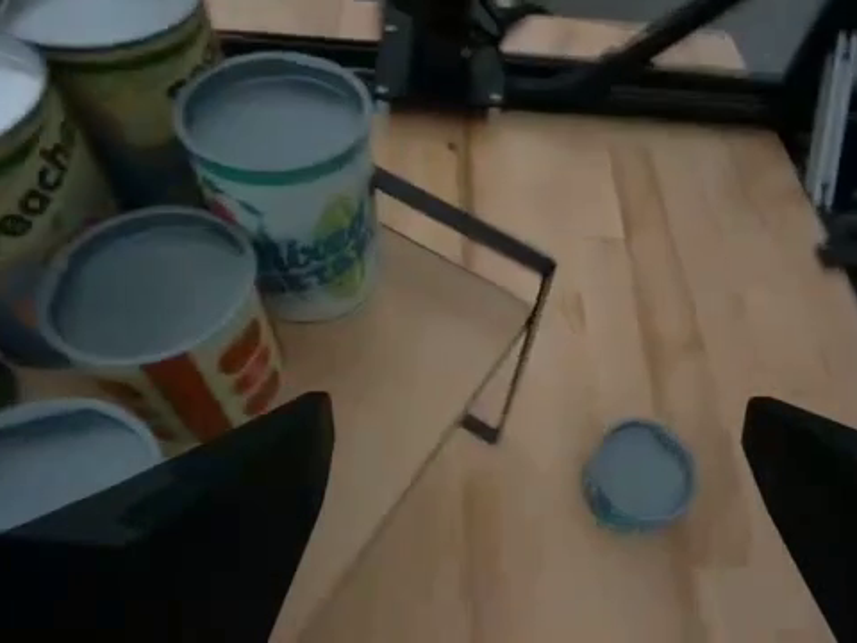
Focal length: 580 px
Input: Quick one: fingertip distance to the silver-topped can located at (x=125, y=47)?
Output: Approx. 18.9 cm.
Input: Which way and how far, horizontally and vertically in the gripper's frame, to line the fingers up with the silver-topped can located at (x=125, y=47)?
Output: 13.3 cm left, 7.8 cm up.
